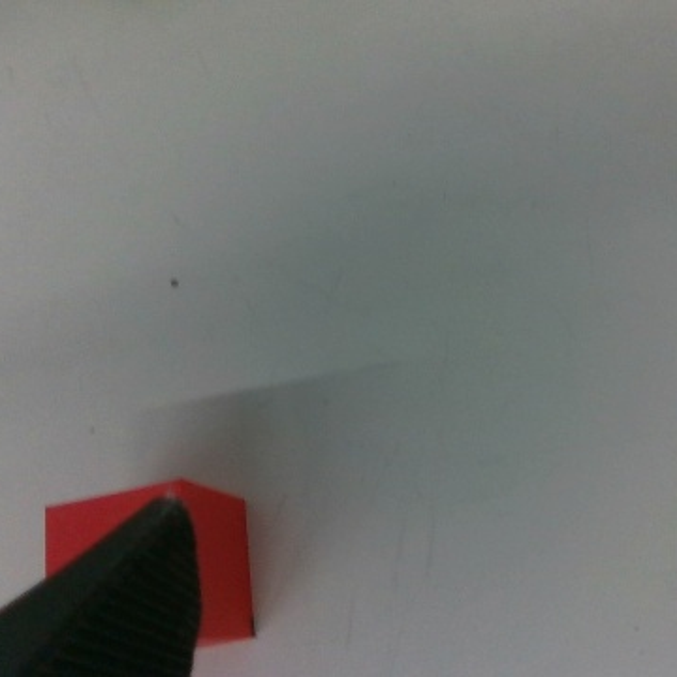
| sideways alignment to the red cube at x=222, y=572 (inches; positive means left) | 2.7 |
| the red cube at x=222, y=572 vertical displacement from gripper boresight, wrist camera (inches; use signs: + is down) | 4.0 |
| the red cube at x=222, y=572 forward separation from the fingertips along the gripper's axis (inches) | 5.6 |
